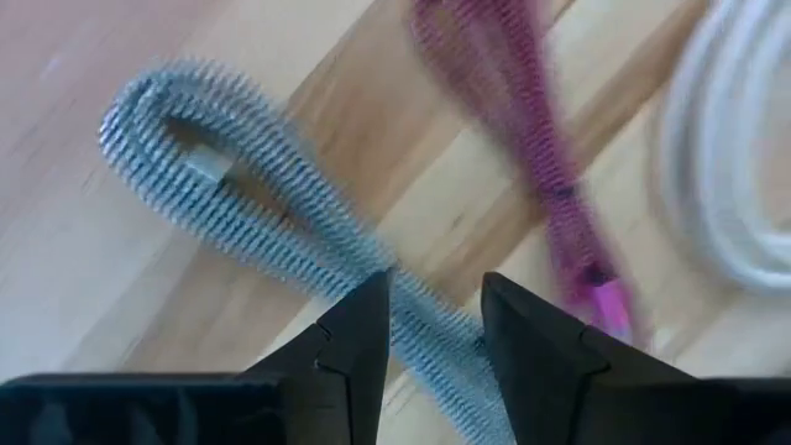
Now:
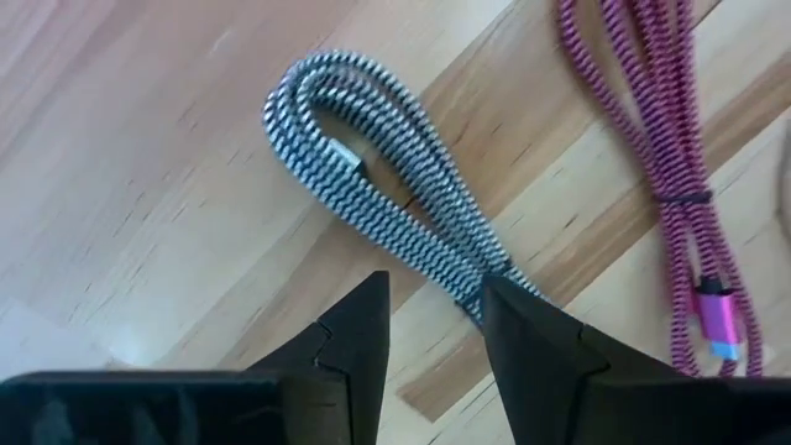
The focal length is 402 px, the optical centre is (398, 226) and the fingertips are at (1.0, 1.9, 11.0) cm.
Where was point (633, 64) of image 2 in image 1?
[493, 72]
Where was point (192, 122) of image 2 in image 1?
[30, 151]
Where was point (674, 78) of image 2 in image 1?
[530, 86]
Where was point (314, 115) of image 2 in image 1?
[165, 133]
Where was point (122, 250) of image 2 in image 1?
out of view
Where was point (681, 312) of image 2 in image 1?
[570, 304]
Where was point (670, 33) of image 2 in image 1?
[520, 45]
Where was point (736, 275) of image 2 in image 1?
[615, 263]
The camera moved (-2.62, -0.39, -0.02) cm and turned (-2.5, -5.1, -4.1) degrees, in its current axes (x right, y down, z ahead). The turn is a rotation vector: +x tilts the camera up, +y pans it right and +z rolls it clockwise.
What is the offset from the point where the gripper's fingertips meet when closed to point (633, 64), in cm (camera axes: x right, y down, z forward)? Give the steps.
In image 1: (493, 72)
Lens distortion: small
With the camera's turn undone = (493, 72) rotated by (2.5, 5.1, 4.1) degrees = (546, 56)
Parallax in x = 546 − 633 = -87 px
Pixels from centre = 546 − 398 = 148 px
Depth = (focal length × move right − pixels from centre × move ahead) ÷ parallax = (402 × (-2.62) − 148 × (-0.02)) ÷ (-87) = (-1053.24 − (-2.96)) ÷ (-87) = -1050.28 ÷ (-87) = 12.1 cm
Right of the camera = (x − centre x) × depth ÷ focal length = (633 − 398) × 12.1 ÷ 402 = 7.1 cm
Down from the camera = (y − centre y) × depth ÷ focal length = (64 − 226) × 12.1 ÷ 402 = -4.9 cm
From the fingertips = (right, down, depth) − fingertips = (7.1, -4.9, 12.1) − (1.0, 1.9, 11.0) = (6.1, -6.8, 1.1) cm
Between the fingers? no
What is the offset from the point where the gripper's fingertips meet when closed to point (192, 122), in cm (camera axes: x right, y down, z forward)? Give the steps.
In image 1: (30, 151)
Lens distortion: small
With the camera's turn undone = (30, 151) rotated by (2.5, 5.1, 4.1) degrees = (94, 115)
Parallax in x = 94 − 192 = -98 px
Pixels from centre = 94 − 398 = -304 px
Depth = (focal length × move right − pixels from centre × move ahead) ÷ parallax = (402 × (-2.62) − (-304) × (-0.02)) ÷ (-98) = (-1053.24 − 6.08) ÷ (-98) = -1059.32 ÷ (-98) = 10.8 cm
Right of the camera = (x − centre x) × depth ÷ focal length = (192 − 398) × 10.8 ÷ 402 = -5.5 cm
Down from the camera = (y − centre y) × depth ÷ focal length = (122 − 226) × 10.8 ÷ 402 = -2.8 cm
From the fingertips = (right, down, depth) − fingertips = (-5.5, -2.8, 10.8) − (1.0, 1.9, 11.0) = (-6.5, -4.7, -0.2) cm
Between the fingers? no
